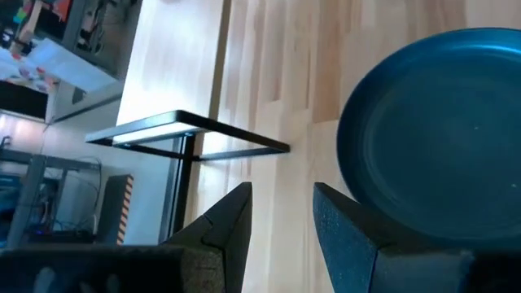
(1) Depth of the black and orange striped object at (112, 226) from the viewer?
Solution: ~232.6 cm
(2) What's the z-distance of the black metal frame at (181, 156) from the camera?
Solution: ~46.4 cm
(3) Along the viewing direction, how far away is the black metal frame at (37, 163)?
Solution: ~240.0 cm
